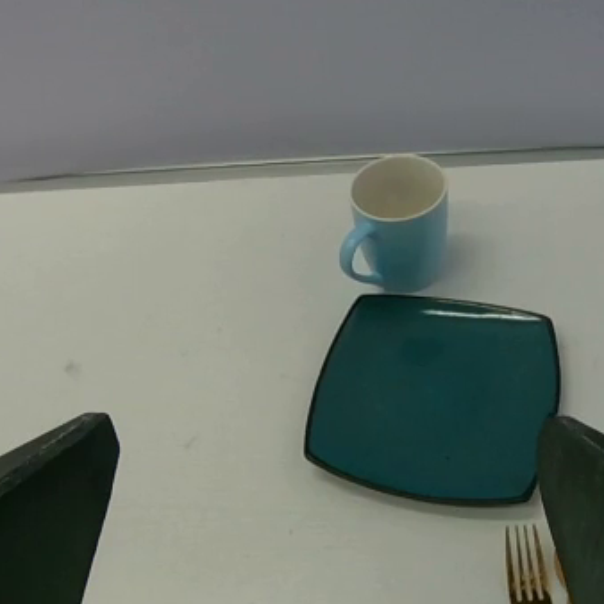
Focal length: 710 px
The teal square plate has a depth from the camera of 555 millimetres.
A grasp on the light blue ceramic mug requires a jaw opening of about 81 millimetres.
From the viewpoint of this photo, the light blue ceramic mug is 613 millimetres away.
